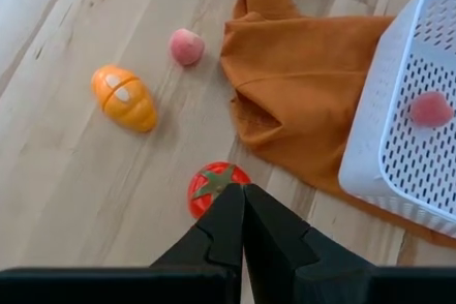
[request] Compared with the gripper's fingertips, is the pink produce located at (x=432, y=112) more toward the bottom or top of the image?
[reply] The pink produce located at (x=432, y=112) is nearer the top of the image than the gripper's fingertips.
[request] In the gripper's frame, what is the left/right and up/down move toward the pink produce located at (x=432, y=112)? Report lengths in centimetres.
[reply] It's 18.1 centimetres right and 2.0 centimetres down in the gripper's frame.
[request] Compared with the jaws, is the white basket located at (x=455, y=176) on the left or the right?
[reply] Going by the photo, right.
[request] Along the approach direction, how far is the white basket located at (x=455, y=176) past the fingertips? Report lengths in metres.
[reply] 0.184 metres along the approach axis.
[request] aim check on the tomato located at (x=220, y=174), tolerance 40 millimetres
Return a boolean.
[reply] false
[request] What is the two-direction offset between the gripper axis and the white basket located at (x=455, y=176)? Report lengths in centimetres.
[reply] Go 21.1 centimetres right and 7.9 centimetres down.
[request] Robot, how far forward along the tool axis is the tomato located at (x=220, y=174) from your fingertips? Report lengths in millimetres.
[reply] 143 millimetres ahead.
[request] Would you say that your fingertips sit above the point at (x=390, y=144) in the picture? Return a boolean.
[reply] False.
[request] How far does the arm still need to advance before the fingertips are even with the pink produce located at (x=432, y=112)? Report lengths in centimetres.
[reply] The pink produce located at (x=432, y=112): 19.1 centimetres.
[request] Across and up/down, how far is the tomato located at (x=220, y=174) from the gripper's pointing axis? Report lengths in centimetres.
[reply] To line the gripper up with the tomato located at (x=220, y=174) in its own frame, it should move 0.8 centimetres left and 5.8 centimetres down.
